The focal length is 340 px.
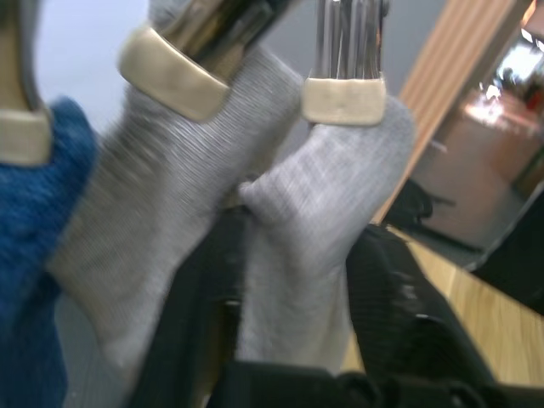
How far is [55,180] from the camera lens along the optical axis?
82mm

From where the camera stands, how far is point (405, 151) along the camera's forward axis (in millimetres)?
84

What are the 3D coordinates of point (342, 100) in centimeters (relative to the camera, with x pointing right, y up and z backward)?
(1.7, 2.4, -7.9)

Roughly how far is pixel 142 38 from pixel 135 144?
0.027 meters

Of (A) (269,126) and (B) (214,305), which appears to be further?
(A) (269,126)

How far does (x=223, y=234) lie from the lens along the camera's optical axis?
7.5 cm

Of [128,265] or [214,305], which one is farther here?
[128,265]

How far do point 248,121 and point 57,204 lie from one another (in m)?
0.052

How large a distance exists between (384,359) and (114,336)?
0.079 metres

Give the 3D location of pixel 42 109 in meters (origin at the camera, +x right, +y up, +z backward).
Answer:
(-0.054, 0.022, -0.079)

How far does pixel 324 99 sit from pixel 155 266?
6.6 cm

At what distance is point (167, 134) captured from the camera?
8.7 cm

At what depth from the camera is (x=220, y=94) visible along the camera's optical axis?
0.279 feet

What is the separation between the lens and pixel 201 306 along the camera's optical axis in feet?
0.204

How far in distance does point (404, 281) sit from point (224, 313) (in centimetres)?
3.7

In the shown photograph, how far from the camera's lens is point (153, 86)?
0.079 meters

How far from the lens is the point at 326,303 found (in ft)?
0.305

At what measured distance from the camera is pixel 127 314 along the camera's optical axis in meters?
0.101

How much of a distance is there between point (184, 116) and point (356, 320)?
0.215 feet

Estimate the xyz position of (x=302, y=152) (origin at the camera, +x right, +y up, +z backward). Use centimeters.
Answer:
(0.7, 1.2, -8.1)
